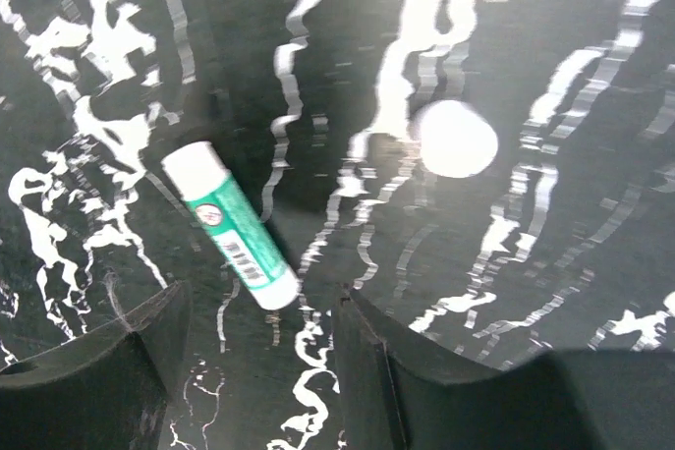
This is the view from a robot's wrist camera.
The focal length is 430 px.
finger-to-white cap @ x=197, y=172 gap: 4.8 centimetres
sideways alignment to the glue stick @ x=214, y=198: 1.6 centimetres to the left
